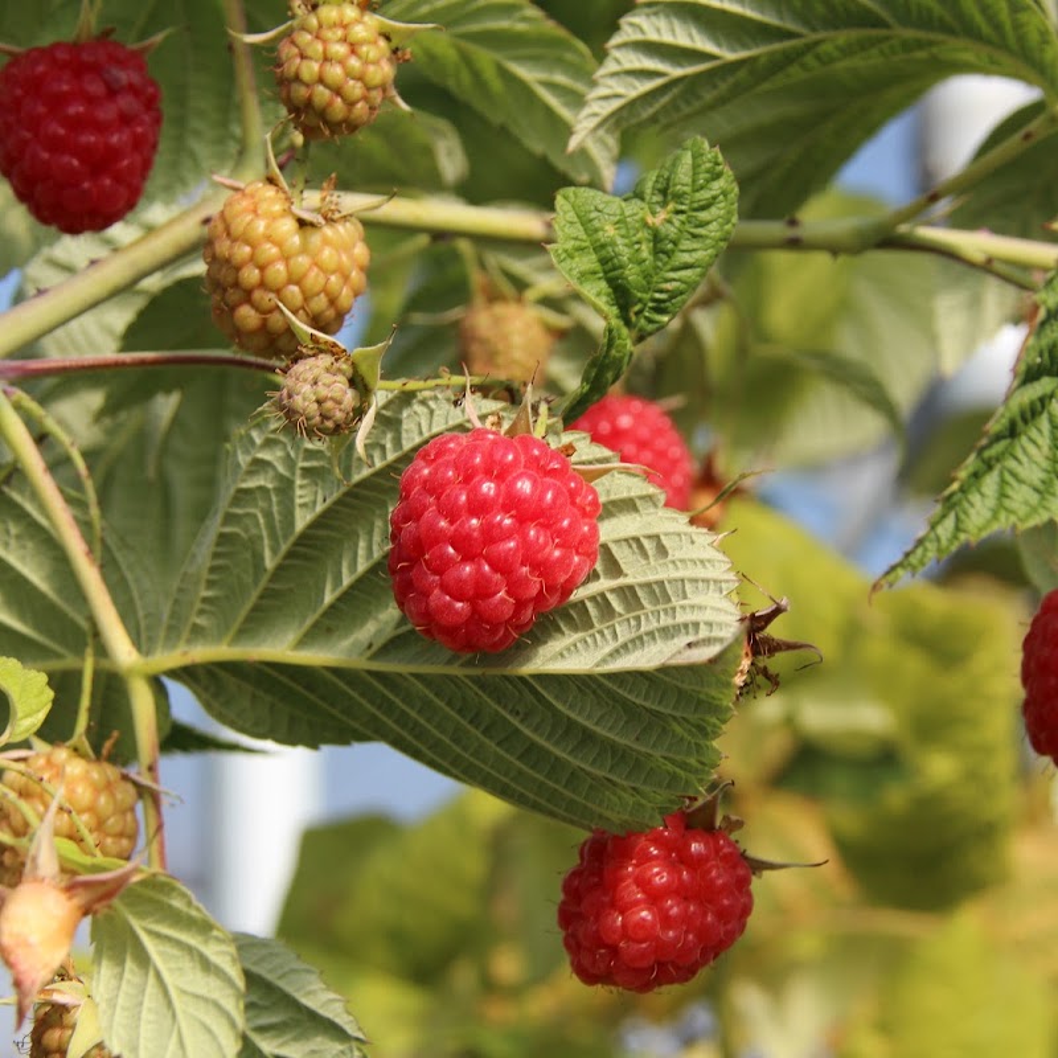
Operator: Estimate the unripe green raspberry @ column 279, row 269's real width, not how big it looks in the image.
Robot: 1.7cm.
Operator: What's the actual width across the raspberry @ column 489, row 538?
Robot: 2.2cm.
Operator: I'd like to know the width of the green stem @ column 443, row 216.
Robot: 0.4cm.
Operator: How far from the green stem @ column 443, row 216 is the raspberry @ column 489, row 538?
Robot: 6.1cm.
